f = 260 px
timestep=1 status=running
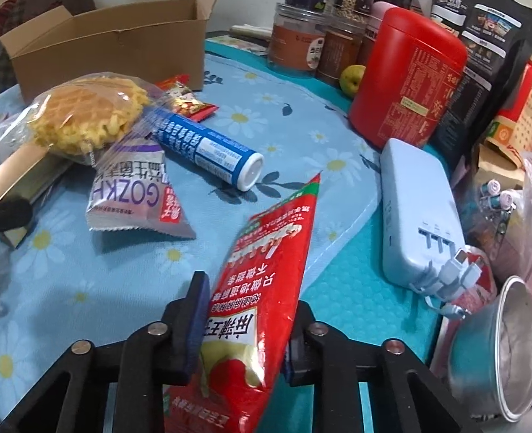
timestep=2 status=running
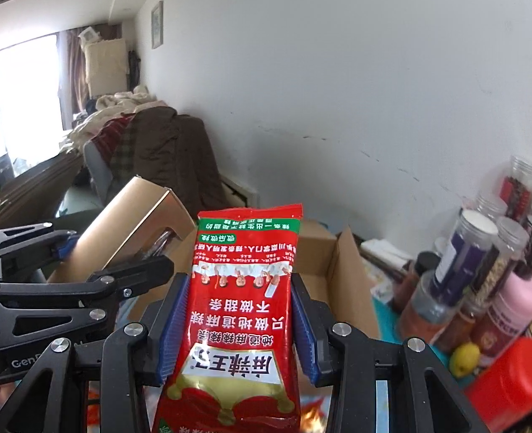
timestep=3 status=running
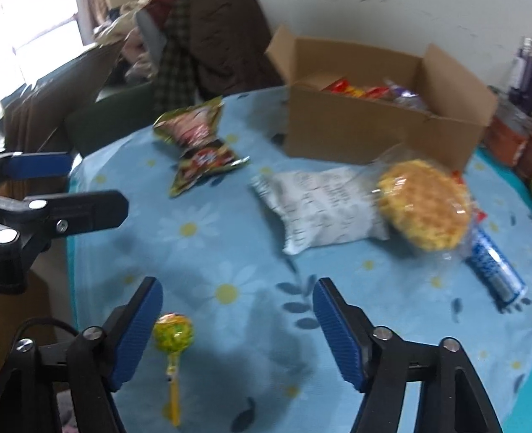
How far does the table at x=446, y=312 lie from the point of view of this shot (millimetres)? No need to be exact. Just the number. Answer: 163
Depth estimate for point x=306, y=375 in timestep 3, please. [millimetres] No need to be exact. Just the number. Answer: 144
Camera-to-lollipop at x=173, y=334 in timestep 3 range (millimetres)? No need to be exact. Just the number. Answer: 142
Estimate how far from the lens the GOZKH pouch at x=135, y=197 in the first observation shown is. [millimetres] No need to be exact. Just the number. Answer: 121
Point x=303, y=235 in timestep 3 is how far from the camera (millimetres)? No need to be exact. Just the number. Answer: 182
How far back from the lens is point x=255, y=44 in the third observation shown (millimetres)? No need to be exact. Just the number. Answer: 781
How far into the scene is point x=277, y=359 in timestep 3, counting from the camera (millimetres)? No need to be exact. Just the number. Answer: 151
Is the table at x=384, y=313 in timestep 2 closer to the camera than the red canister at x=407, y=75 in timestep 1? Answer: nope
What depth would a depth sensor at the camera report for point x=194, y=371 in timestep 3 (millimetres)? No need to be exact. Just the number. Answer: 144
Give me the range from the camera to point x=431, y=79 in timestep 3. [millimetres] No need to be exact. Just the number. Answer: 315
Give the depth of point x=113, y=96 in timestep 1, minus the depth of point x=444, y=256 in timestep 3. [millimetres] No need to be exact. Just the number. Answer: -66
